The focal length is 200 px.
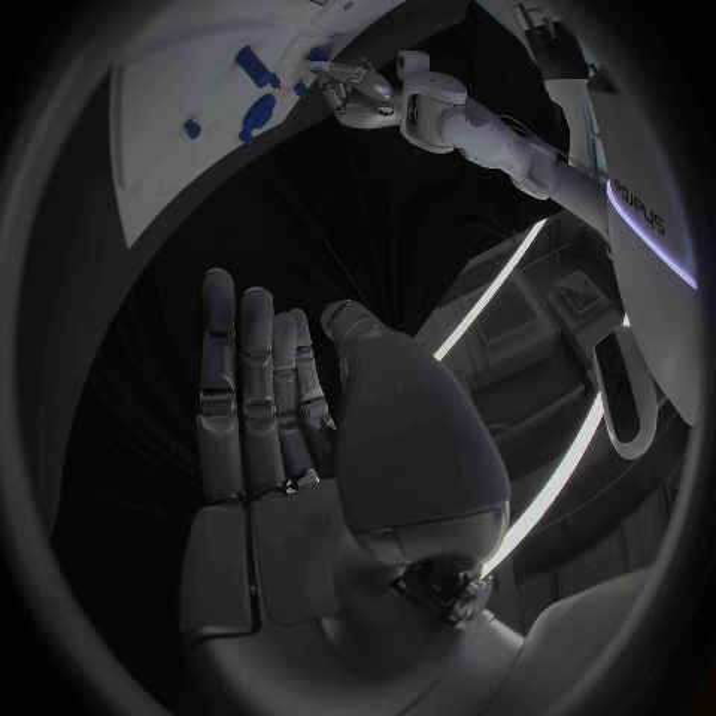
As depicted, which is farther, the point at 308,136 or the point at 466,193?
the point at 466,193

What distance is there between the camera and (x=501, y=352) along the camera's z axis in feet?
5.974

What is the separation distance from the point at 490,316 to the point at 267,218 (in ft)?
8.016

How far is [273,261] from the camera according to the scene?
0.489 metres

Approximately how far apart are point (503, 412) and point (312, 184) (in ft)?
7.525

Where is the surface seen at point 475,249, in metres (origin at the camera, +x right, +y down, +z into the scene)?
(0.791, -0.553, 1.092)

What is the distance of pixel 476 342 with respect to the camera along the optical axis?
2.044m

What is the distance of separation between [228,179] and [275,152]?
141mm

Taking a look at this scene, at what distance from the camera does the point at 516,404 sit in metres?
1.686

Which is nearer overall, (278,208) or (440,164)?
(278,208)

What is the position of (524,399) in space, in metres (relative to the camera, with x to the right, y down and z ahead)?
(1.812, 0.355, 1.654)

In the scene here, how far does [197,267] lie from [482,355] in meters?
2.390

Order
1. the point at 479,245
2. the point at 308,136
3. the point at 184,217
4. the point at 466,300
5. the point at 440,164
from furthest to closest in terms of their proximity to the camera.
the point at 466,300 → the point at 479,245 → the point at 440,164 → the point at 308,136 → the point at 184,217

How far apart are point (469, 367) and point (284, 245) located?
6.987 ft

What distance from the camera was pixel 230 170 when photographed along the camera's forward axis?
11.69 inches

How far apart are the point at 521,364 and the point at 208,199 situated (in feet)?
8.582

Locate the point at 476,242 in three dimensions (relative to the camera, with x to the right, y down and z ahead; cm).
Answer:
(78.5, -58.0, 105.6)

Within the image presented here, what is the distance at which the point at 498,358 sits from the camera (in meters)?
1.825

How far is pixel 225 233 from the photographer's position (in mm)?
362

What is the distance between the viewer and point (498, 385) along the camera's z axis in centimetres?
188.7

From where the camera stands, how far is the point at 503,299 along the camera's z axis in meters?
2.005

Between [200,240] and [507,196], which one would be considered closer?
[200,240]

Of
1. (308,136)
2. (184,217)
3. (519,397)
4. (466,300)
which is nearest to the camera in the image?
(184,217)
